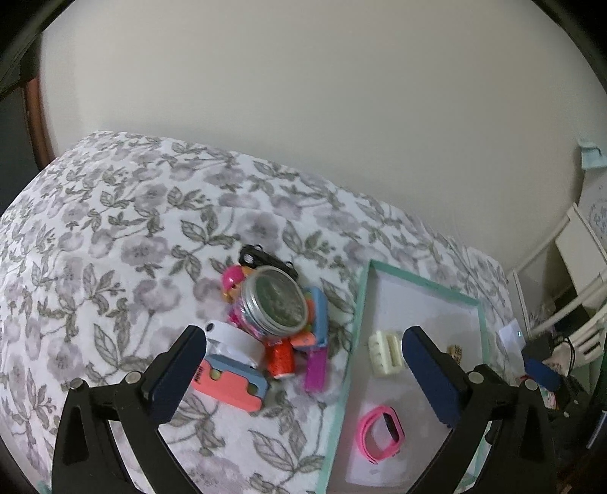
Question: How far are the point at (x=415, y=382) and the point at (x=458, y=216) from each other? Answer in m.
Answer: About 0.373 meters

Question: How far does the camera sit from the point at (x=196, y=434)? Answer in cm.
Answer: About 16.3 centimeters

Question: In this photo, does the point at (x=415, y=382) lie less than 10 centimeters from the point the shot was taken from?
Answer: No

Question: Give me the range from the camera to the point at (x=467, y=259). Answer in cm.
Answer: About 41.4 centimeters

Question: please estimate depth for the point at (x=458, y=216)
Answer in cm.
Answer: About 42.6 centimeters

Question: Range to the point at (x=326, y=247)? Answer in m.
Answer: About 0.335 meters

